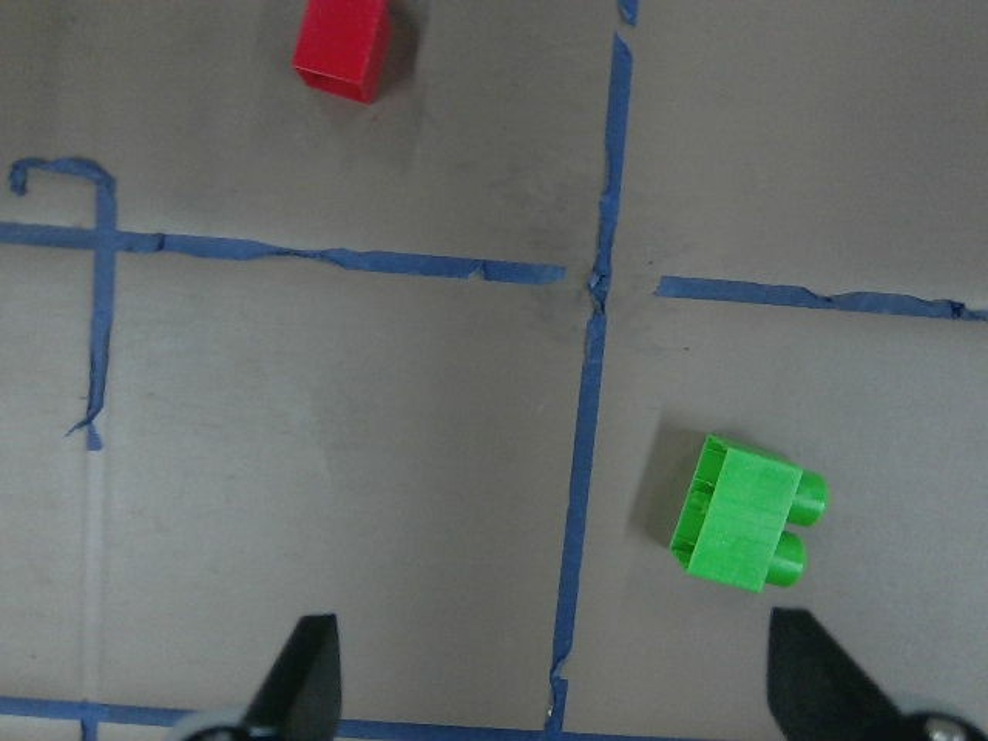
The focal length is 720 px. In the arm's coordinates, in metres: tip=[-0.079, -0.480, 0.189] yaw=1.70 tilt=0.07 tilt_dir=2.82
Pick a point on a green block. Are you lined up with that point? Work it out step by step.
Green block: at (732, 539)
Where the gripper would land: (509, 467)
Offset right in the picture ≈ 0.101 m
Offset up in the picture ≈ -0.030 m
Picture right, in the arm's axes = (cos(yaw), sin(yaw)) = (cos(1.70), sin(1.70)) = (-0.129, 0.992)
Picture up, in the arm's axes = (-sin(yaw), cos(yaw)) = (-0.992, -0.129)
Move = offset right × picture right + offset up × picture up = 0.101 × (-0.129, 0.992) + (-0.030) × (-0.992, -0.129) = (0.017, 0.104) m
Goal = tip + move = (-0.079, -0.480) + (0.017, 0.104) = (-0.062, -0.376) m
Length of the move = √(0.017² + 0.104²) = 0.105 m
Lined up (within 0.02 m)? 0.105 ≥ 0.02, so no
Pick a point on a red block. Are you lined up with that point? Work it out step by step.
Red block: at (345, 34)
Where the gripper would land: (509, 467)
Offset right in the picture ≈ -0.068 m
Offset up in the picture ≈ 0.196 m
Picture right, in the arm's axes = (cos(yaw), sin(yaw)) = (cos(1.70), sin(1.70)) = (-0.129, 0.992)
Picture up, in the arm's axes = (-sin(yaw), cos(yaw)) = (-0.992, -0.129)
Move = offset right × picture right + offset up × picture up = -0.068 × (-0.129, 0.992) + 0.196 × (-0.992, -0.129) = (-0.186, -0.093) m
Goal = tip + move = (-0.079, -0.480) + (-0.186, -0.093) = (-0.265, -0.573) m
Length of the move = √((-0.186)² + (-0.093)²) = 0.208 m
Lined up (within 0.02 m)? 0.208 ≥ 0.02, so no
